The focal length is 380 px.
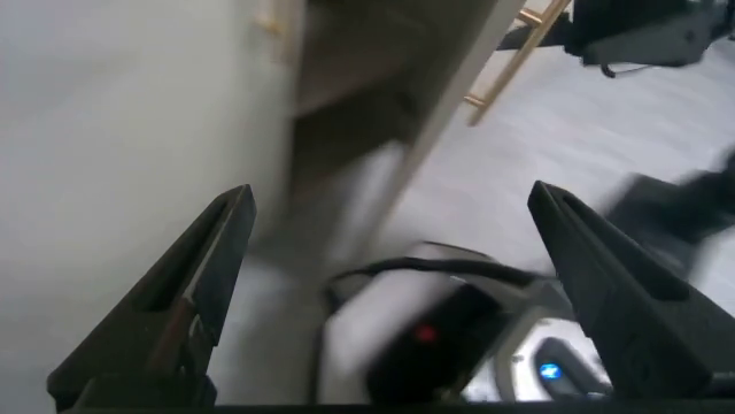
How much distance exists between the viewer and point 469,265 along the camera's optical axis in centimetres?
67.7

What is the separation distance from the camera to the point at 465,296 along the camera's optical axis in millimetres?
652

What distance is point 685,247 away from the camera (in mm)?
524

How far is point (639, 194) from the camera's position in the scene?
0.562 m

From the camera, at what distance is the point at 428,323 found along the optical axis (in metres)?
0.615

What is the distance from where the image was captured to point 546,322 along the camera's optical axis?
0.434 meters

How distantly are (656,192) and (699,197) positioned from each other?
0.178 ft

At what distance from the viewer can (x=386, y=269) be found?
2.061 feet

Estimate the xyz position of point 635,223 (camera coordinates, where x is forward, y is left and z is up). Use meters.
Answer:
(0.537, -0.386, -0.018)

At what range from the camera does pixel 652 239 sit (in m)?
0.530

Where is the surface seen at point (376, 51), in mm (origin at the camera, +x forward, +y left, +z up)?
(624, -14, 265)

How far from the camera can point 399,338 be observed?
591 mm

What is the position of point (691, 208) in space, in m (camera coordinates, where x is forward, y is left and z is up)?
(0.514, -0.448, 0.003)
